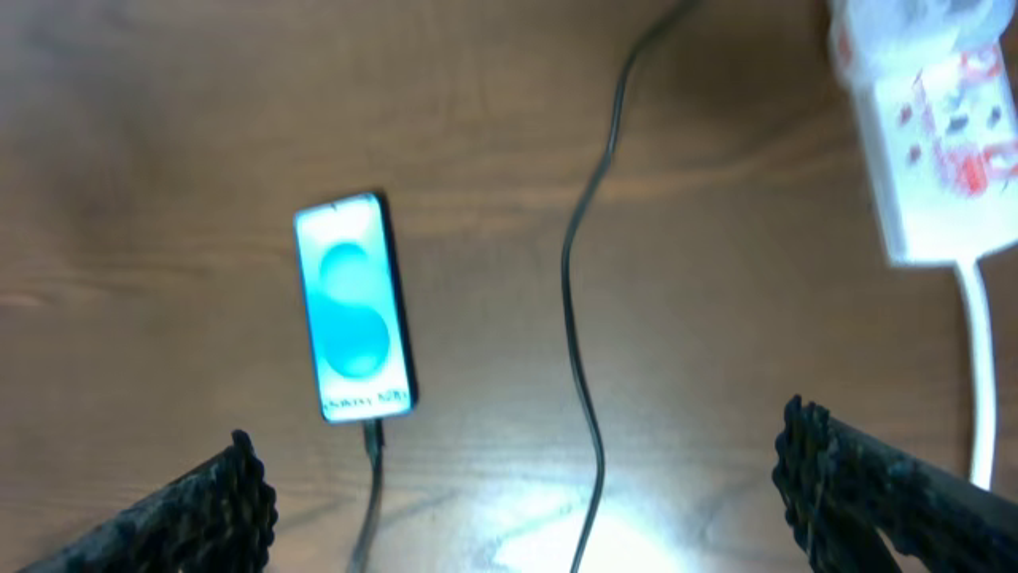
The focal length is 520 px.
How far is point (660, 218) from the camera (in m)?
0.333
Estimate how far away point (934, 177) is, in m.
0.275
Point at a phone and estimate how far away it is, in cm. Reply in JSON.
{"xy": [361, 357], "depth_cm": 36.9}
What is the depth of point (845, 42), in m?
0.275
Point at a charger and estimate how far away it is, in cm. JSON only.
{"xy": [916, 56], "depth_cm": 25.5}
